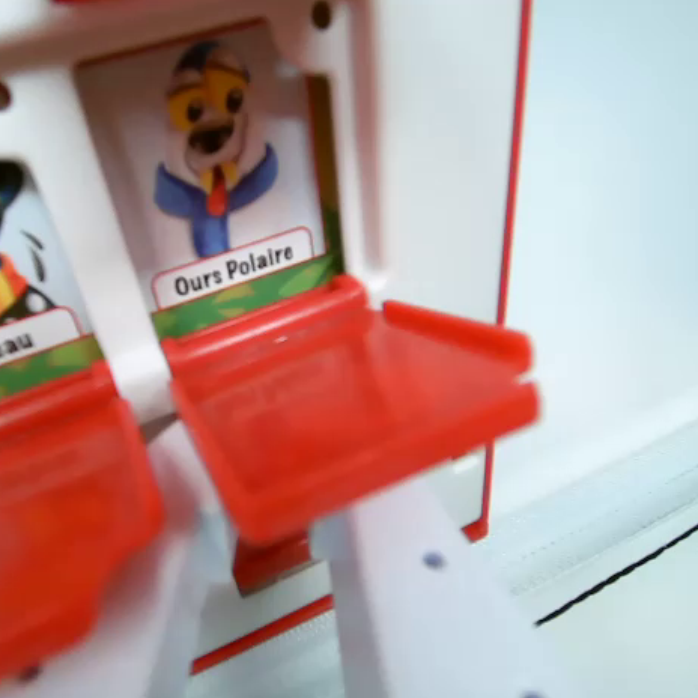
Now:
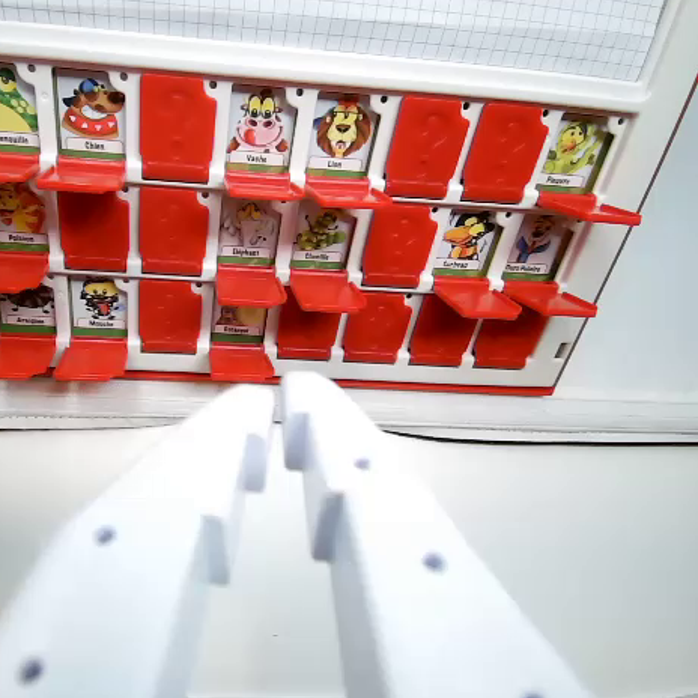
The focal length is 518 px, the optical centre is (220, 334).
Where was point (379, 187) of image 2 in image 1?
out of view
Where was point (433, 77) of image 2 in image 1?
out of view
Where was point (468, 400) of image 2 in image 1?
[291, 643]
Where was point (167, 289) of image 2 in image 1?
out of view
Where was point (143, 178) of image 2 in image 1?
out of view
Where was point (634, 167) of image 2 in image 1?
out of view
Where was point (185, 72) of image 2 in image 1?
out of view
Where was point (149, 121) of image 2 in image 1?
out of view
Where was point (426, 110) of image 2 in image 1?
out of view
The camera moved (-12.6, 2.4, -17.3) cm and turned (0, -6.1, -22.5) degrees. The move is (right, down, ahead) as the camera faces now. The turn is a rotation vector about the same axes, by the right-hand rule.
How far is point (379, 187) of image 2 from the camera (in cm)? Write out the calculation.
In image 1: out of view, so can't triangulate
Depth by eye ~ 21.0 cm
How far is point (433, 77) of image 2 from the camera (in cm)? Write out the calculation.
In image 1: out of view, so can't triangulate
Depth by eye ~ 19.1 cm
